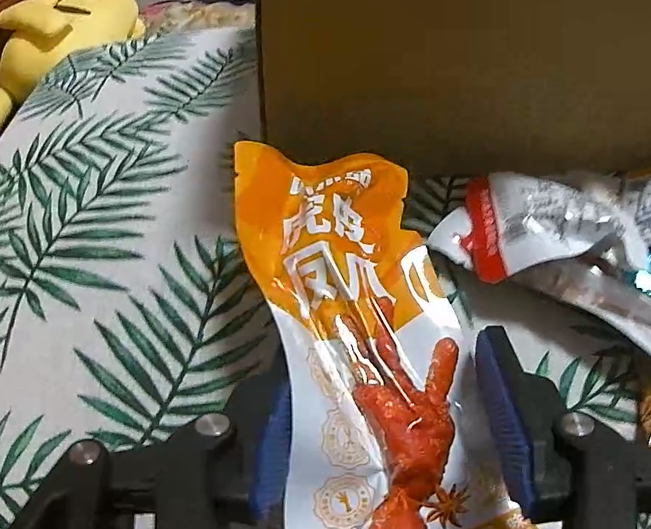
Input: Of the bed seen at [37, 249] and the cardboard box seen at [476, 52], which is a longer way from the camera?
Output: The bed
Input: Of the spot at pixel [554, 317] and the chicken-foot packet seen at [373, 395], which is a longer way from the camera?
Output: The spot at pixel [554, 317]
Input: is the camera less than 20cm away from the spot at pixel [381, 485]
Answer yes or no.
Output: Yes
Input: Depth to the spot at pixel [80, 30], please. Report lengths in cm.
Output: 70.5cm
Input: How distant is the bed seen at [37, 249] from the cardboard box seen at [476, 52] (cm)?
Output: 23.0cm
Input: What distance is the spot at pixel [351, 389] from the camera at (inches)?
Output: 4.5in
